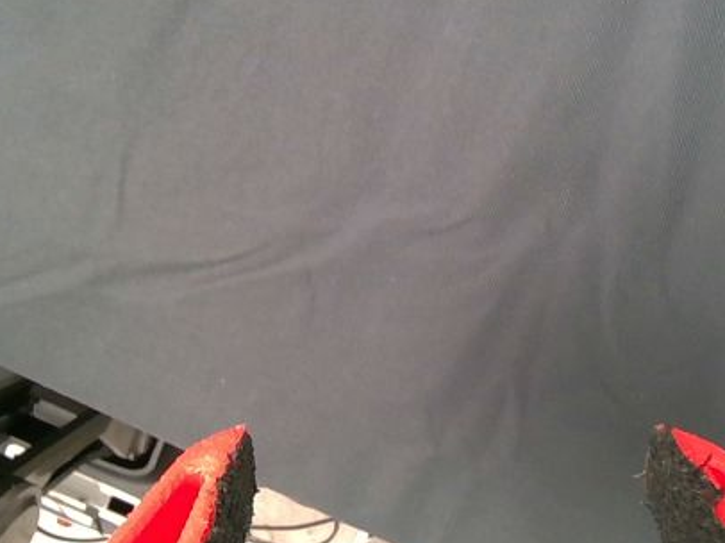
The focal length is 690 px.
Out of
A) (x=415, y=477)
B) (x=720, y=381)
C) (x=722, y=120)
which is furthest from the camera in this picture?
(x=415, y=477)

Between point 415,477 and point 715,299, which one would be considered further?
point 415,477

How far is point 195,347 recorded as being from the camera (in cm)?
27.5

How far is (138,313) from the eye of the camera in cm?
27.3

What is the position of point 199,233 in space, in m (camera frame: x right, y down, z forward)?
(-0.060, -0.014, 0.259)

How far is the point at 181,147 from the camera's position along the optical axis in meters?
0.250

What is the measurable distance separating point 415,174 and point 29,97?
0.141 m

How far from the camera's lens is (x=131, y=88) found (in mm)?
245

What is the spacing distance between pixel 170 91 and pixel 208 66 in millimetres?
16

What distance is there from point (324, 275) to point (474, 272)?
56 mm

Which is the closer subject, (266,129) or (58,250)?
(266,129)

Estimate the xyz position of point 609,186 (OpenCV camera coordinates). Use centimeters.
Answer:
(8.5, -2.9, 23.5)

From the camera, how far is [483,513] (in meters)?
0.282

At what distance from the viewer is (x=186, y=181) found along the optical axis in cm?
25.3

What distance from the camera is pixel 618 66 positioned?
0.732 feet

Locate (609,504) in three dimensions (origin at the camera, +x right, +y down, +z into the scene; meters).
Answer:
(0.101, 0.095, 0.273)

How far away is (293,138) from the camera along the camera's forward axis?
0.244 meters

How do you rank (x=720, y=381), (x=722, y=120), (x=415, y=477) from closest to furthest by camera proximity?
(x=722, y=120) < (x=720, y=381) < (x=415, y=477)

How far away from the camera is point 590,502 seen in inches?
10.78

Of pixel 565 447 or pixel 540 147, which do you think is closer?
pixel 540 147

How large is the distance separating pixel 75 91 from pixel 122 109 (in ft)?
0.057

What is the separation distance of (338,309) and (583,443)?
110mm

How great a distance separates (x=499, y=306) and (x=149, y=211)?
5.29 inches
